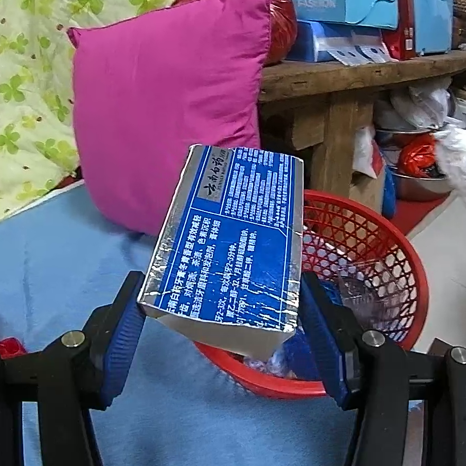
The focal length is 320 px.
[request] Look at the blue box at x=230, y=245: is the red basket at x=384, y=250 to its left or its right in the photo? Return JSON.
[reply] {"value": "right"}
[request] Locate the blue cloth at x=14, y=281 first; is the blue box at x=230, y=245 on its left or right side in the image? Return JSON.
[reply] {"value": "right"}
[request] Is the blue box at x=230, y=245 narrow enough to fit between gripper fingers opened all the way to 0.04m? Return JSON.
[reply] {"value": false}
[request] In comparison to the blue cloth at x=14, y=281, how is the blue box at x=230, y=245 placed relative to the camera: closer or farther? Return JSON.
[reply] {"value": "closer"}
